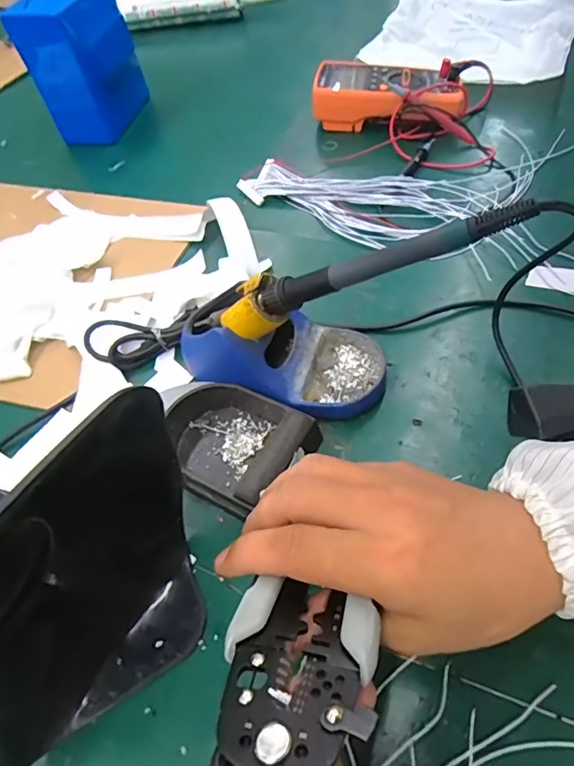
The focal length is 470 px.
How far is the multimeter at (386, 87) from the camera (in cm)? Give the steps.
Edge pixels: (311, 95), (467, 101)
Actual span ≈ 19.5 cm
Span in pixels = √((467 - 311)² + (101 - 95)²) = 156 px
Depth = focal length × actual span / span in pixels = 470 × 19.5 / 156 = 58.8 cm
